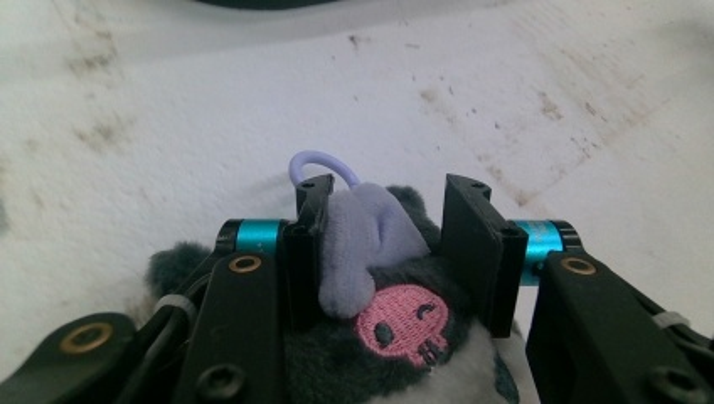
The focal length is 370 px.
[request] Length of the straight line joining pixel (73, 186) and the plush toy located at (396, 335)?
[reply] 11.8 cm
[request] Work out how far the plush toy located at (396, 335) is from the camera's viewpoint.
[reply] 8.5 cm
[request] Pixel (300, 174) or pixel (194, 31): which one is nearer the camera?
[reply] pixel (300, 174)
